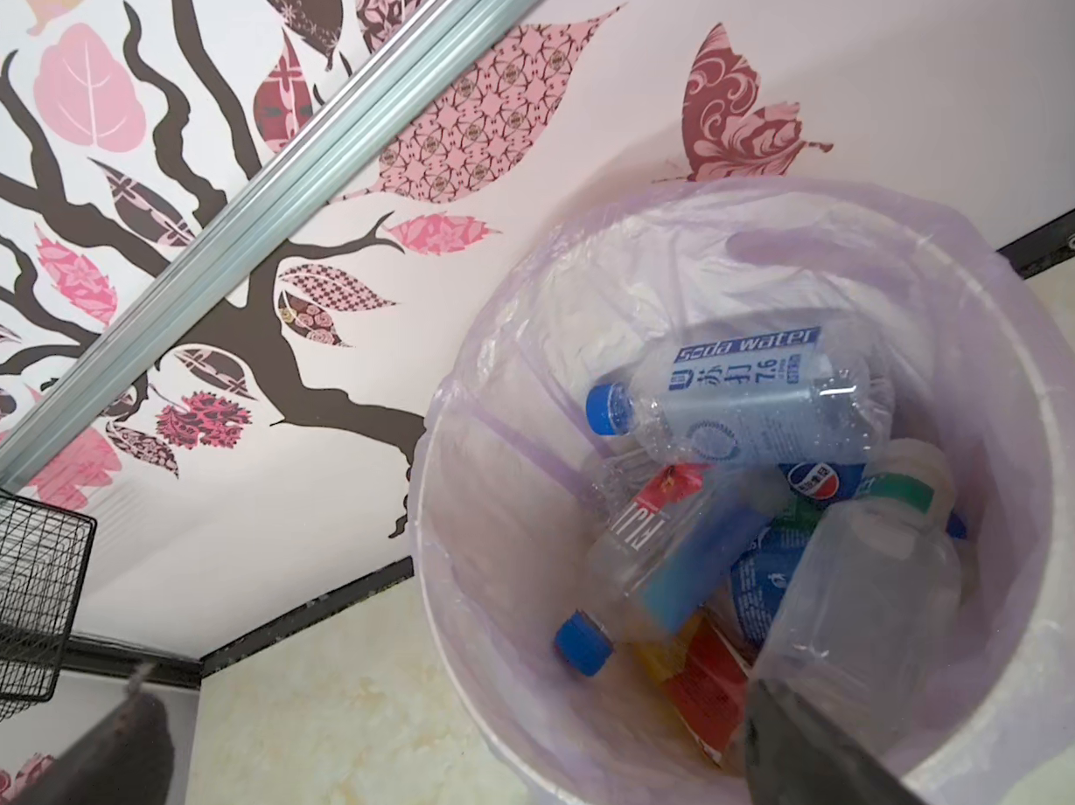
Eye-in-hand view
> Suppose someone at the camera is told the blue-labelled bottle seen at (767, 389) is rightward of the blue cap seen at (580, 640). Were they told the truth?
Yes.
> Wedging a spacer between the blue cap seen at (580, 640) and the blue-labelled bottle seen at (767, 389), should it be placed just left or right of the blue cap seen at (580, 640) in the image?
Right.
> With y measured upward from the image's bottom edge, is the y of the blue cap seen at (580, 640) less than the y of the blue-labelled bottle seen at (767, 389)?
Yes.
